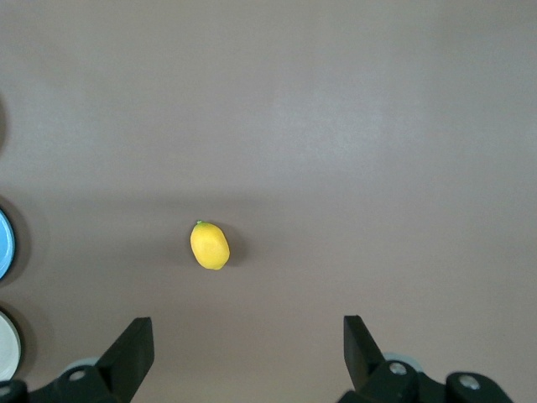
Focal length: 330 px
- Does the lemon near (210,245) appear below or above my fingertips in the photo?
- Above.
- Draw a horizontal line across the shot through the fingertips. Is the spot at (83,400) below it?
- Yes.
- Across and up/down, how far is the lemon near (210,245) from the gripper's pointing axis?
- Left by 8.8 centimeters and down by 5.8 centimeters.
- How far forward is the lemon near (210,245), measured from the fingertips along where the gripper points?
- 38.5 centimeters.
